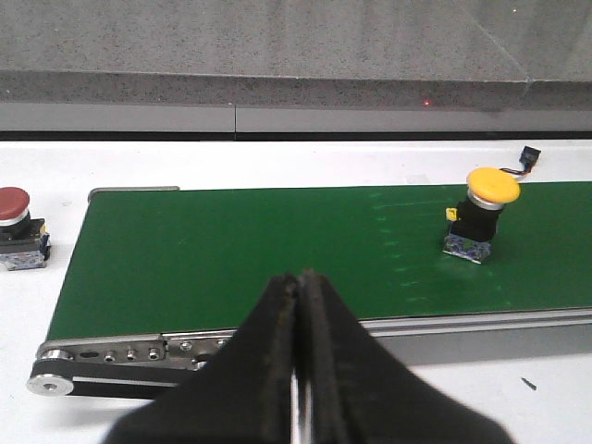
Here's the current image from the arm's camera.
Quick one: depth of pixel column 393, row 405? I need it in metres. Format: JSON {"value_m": 0.063}
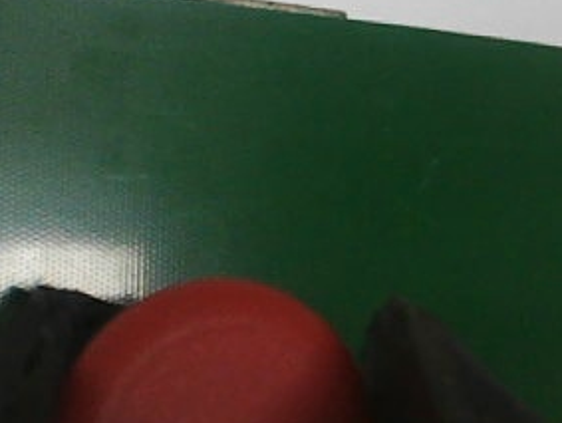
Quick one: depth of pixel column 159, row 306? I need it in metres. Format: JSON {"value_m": 0.122}
